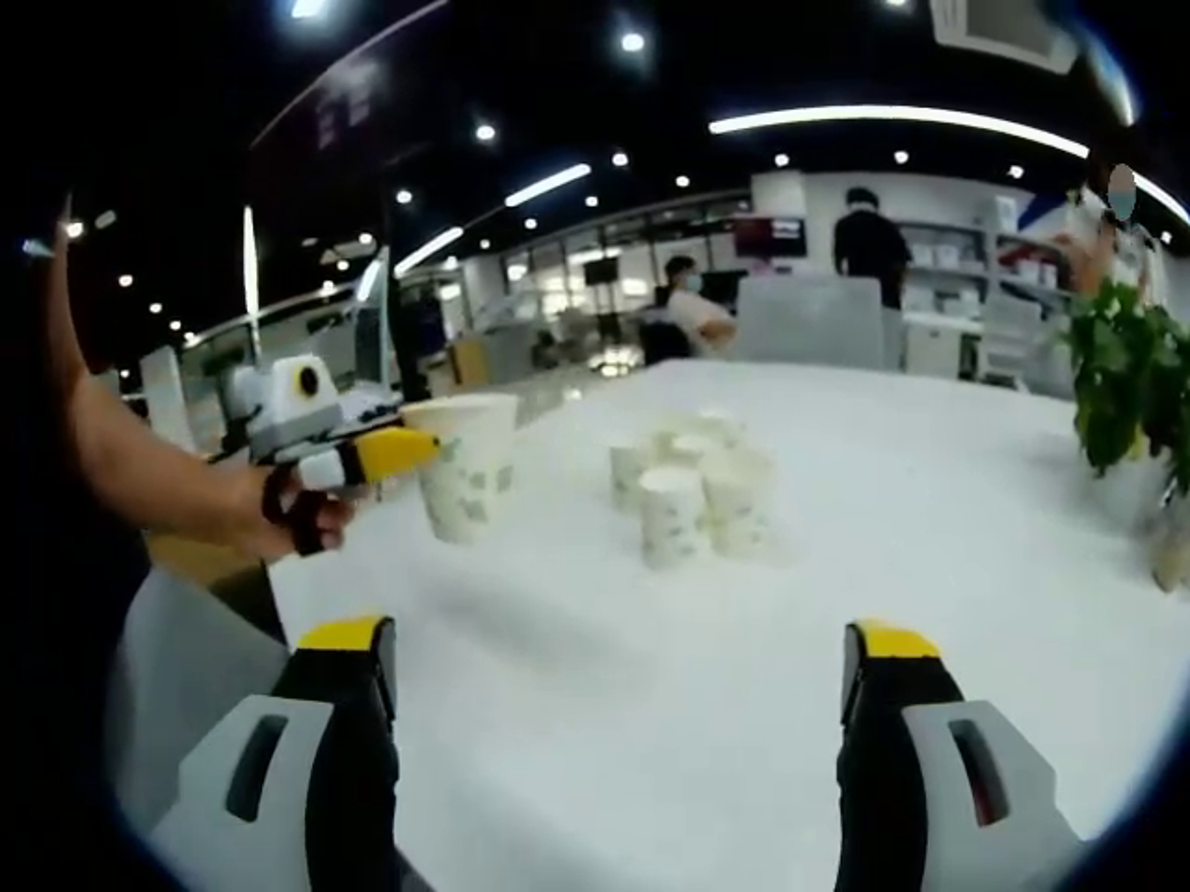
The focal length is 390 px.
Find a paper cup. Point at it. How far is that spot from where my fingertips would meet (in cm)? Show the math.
Where the fingertips would meet: pixel (646, 612), depth ≈ 12.8 cm
Paper cup: pixel (672, 491), depth ≈ 31.4 cm
Ahead = object depth - fingertip depth = 31.4 - 12.8 = 18.6 cm
Right of the fingertips ≈ 3.6 cm
Down from the fingertips ≈ -2.3 cm
Total distance = sqrt(ahead^2 + right^2 + down^2) = sqrt(18.6^2 + 3.6^2 + (-2.3)^2) = 19.1 cm
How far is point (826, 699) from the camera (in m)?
0.19
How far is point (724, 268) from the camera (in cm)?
503.2
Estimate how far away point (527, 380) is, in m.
5.23
